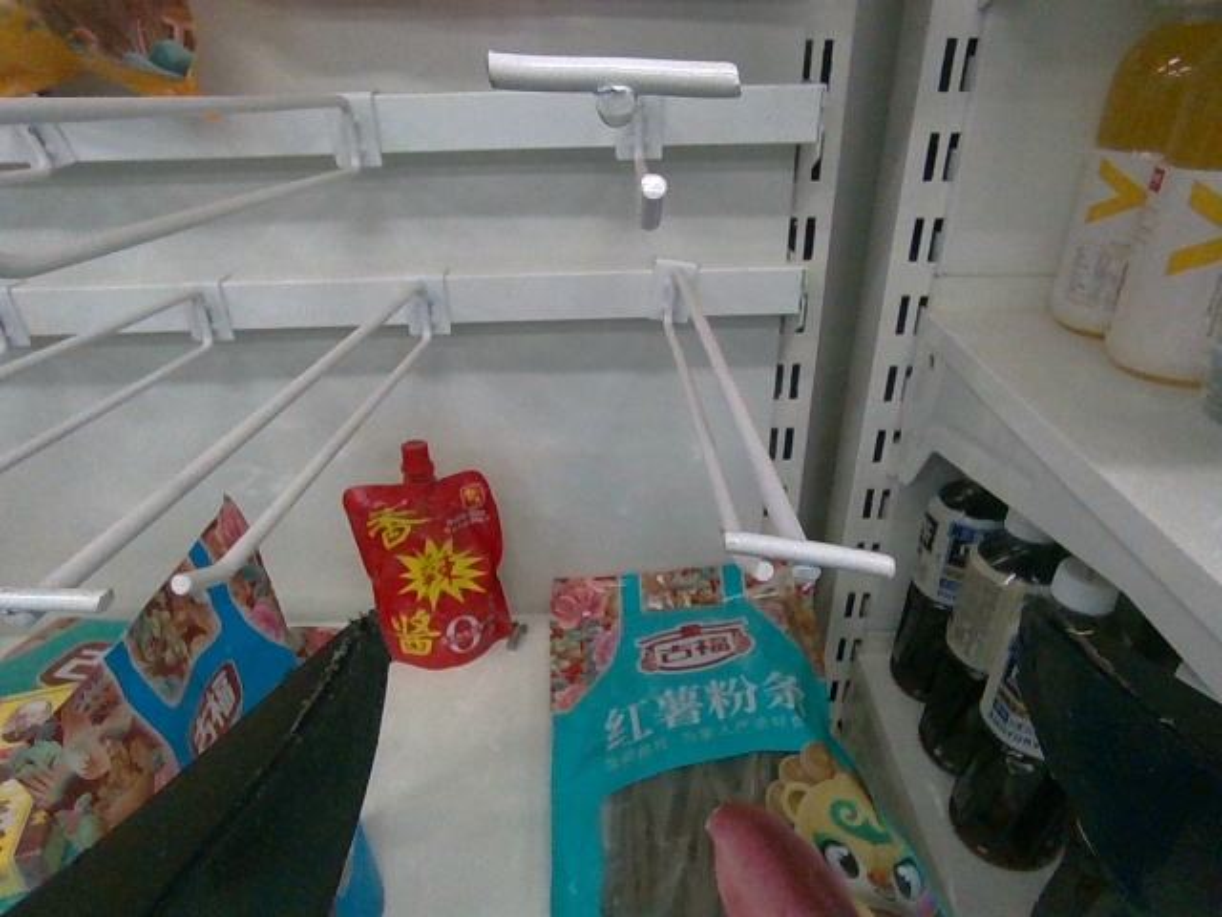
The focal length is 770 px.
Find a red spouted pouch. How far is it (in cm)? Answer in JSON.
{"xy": [426, 533], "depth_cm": 52.2}
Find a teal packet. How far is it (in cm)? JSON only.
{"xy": [697, 755], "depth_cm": 43.5}
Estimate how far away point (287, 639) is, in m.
0.365
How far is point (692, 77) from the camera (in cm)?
12.4
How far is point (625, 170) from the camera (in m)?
0.450
